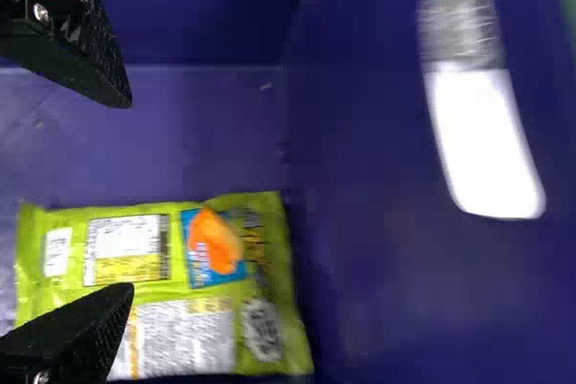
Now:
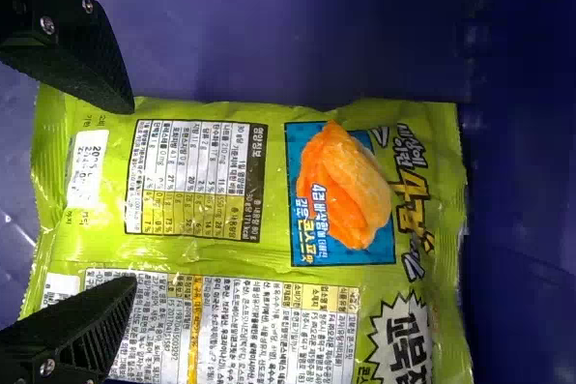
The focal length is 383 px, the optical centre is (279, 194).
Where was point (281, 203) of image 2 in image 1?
[181, 255]
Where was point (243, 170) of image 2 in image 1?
[156, 239]
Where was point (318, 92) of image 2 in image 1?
[199, 192]
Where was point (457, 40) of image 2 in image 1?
[274, 154]
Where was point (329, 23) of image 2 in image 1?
[201, 153]
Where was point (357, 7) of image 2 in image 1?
[216, 142]
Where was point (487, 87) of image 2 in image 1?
[292, 178]
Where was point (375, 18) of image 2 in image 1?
[227, 148]
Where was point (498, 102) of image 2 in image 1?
[296, 185]
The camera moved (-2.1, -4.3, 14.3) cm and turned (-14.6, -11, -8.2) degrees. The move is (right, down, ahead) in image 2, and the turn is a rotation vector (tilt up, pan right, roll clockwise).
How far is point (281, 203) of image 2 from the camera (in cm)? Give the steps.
Match in image 1: (181, 255)
Lens distortion: small
Without the rotation = (181, 255) rotated by (14.6, 11, 8.2) degrees = (256, 148)
Shift in y = 148 - 203 = -55 px
Pixels from centre = 148 - 194 = -46 px
Depth = (focal length * move down - pixels from centre * move ahead) / shift = (383 * (-4.3) - (-46) * 14.3) / (-55) = (-1646.9 - (-657.8)) / (-55) = -989.1 / (-55) = 18.0 cm
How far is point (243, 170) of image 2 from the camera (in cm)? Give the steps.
Match in image 1: (156, 239)
Lens distortion: small
Without the rotation = (156, 239) rotated by (14.6, 11, 8.2) degrees = (235, 129)
Shift in y = 129 - 170 = -41 px
Pixels from centre = 129 - 194 = -65 px
Depth = (focal length * move down - pixels from centre * move ahead) / shift = (383 * (-4.3) - (-65) * 14.3) / (-41) = (-1646.9 - (-929.5)) / (-41) = -717.4 / (-41) = 17.5 cm
